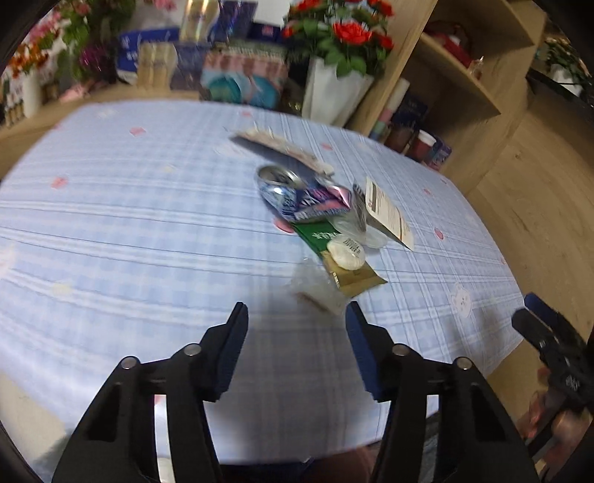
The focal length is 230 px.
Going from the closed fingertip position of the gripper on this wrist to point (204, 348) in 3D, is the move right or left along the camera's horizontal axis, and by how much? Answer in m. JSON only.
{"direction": "left", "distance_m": 0.034}

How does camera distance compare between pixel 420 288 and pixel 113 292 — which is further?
pixel 420 288

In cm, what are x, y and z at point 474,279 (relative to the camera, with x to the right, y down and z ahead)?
(32.4, 5.8, 31.8)

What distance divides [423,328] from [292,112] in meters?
0.610

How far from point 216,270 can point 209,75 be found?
48.0cm

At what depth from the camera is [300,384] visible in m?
0.149

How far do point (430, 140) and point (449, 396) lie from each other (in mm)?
760

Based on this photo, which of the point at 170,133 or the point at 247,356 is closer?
the point at 247,356

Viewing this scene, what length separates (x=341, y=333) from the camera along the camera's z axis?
187mm

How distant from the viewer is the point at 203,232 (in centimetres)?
20.6

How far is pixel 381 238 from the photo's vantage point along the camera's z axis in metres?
0.262

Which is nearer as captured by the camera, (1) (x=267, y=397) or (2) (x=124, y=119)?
(1) (x=267, y=397)

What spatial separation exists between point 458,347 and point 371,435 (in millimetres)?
164

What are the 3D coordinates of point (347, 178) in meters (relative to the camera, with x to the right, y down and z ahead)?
(0.086, -0.112, 0.358)

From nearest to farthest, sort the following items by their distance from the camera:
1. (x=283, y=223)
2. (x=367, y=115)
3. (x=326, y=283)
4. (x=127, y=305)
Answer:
(x=127, y=305) → (x=326, y=283) → (x=283, y=223) → (x=367, y=115)

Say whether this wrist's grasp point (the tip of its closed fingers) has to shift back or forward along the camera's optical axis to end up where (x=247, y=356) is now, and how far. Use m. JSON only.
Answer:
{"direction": "forward", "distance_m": 0.021}

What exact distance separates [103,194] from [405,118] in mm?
972

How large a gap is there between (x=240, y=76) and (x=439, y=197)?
0.560 meters

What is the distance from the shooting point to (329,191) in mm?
254

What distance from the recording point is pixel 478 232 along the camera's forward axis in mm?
468

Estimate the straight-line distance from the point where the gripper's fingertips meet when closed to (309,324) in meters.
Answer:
0.062

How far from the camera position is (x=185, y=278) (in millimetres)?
172

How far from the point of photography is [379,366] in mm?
69

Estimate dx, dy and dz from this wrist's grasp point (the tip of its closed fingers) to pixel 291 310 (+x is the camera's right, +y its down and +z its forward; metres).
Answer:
(-0.003, 0.018, 0.056)

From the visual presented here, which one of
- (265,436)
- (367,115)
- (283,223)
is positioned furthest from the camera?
(367,115)

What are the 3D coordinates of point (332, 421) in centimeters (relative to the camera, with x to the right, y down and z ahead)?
(2.8, 13.3, 13.6)

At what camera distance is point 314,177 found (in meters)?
0.269
